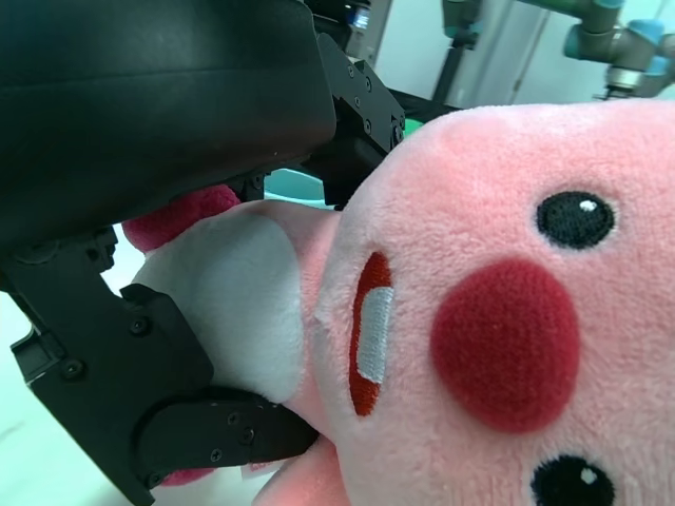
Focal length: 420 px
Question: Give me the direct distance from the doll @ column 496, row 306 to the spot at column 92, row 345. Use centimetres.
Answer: 6.8

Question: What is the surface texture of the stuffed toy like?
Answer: It has a soft, fuzzy plush texture.

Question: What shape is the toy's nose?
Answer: The nose is a rounded oval.

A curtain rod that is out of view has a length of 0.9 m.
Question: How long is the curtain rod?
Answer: 0.9 m

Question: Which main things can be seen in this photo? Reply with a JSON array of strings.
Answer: ["pink plush toy", "black gripper", "robot arm in the background"]

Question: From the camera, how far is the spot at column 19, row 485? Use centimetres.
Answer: 15.7

